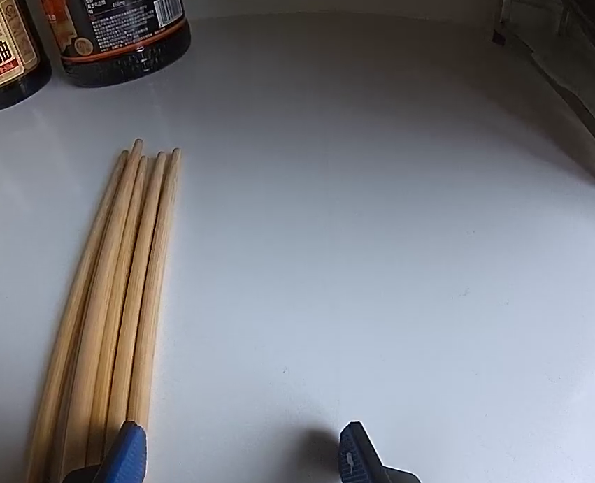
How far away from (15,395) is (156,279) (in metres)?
0.070

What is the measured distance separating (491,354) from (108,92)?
279 mm

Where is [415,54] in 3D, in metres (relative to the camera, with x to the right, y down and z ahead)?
(0.092, -0.146, 0.299)

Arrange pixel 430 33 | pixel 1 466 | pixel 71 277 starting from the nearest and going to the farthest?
pixel 1 466 → pixel 71 277 → pixel 430 33

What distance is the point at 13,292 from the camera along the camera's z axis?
0.156 m

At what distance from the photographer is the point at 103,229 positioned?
17.6 cm

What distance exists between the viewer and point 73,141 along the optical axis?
0.231 m

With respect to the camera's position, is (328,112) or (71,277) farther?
(328,112)

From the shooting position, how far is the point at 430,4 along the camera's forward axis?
0.347 m

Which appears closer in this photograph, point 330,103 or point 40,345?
point 40,345

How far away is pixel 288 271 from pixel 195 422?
6.5cm

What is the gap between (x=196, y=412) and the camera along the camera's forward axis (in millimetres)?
124

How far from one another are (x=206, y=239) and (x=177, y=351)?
0.167 ft

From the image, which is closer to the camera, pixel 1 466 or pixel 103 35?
pixel 1 466

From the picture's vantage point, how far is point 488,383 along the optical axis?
13.1 cm

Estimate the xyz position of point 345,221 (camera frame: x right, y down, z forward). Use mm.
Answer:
(20, -8, 178)

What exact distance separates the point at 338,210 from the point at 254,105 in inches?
3.86

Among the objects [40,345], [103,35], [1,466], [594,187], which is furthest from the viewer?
[103,35]

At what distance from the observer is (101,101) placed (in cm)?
26.3

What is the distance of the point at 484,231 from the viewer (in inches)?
6.96

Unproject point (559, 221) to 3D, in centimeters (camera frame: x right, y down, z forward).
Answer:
(12.9, -1.6, 18.4)

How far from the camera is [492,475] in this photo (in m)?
0.110
